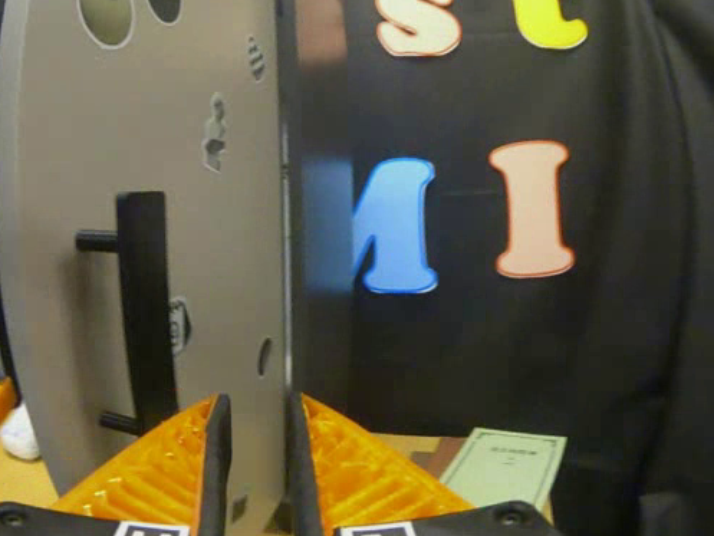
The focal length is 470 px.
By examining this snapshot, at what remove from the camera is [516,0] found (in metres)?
0.842

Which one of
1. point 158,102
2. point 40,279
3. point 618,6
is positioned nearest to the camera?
point 40,279

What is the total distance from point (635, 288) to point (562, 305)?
0.174 metres

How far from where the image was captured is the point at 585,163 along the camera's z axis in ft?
2.847

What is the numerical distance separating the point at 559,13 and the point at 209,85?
0.932 meters

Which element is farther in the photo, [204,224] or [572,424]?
[572,424]

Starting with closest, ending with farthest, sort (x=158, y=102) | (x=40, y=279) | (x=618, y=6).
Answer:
1. (x=40, y=279)
2. (x=158, y=102)
3. (x=618, y=6)

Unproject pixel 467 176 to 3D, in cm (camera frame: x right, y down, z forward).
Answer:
(23.5, -20.7, 92.3)

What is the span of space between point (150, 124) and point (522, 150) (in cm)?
84.0

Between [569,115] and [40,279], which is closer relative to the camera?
[40,279]

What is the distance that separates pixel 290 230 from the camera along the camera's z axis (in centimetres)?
47.1

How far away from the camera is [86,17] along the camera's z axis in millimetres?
152

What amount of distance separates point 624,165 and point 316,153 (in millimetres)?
706

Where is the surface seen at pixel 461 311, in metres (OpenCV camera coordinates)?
(0.226, 0.107, 0.968)

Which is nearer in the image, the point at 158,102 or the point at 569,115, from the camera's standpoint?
the point at 158,102

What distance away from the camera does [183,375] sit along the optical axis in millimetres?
279

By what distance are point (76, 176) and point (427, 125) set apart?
2.802ft

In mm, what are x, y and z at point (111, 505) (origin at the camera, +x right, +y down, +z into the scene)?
(-54, 69, 87)

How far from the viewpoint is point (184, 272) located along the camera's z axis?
0.273 meters

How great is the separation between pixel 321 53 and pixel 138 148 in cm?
40.8

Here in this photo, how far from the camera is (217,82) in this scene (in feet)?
0.979

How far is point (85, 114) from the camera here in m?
0.165

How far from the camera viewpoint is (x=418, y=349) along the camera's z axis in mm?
1000
